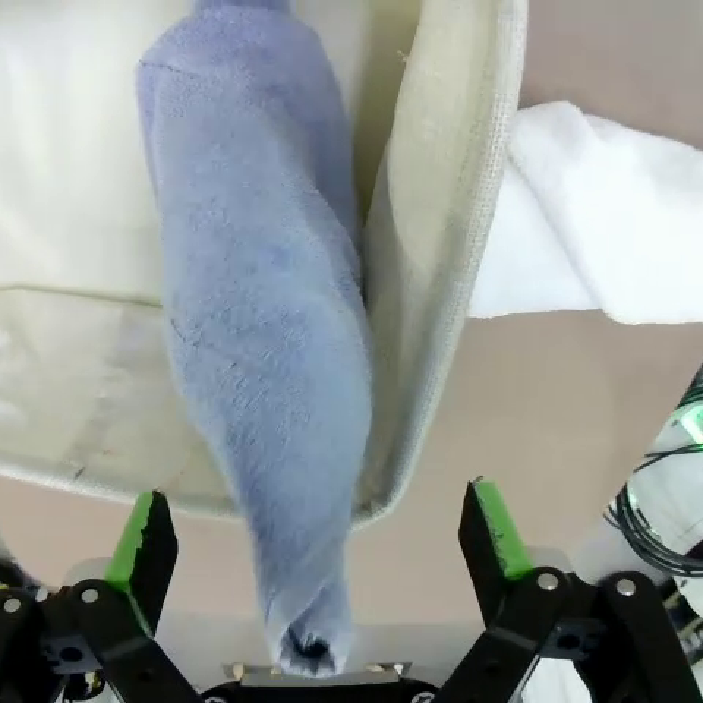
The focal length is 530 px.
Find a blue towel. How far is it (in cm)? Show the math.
Pixel: (243, 120)
Edge pixels: (171, 349), (367, 325)
Apparent size = √((367 - 171)² + (349 - 325)²) = 197 px
Real size ≈ 6.5 cm
Depth = focal length · real size / apparent size = 530 · 6.5 / 197 = 17.5 cm
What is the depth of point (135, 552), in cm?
11.3
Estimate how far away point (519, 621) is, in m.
0.084
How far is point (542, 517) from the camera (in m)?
0.438
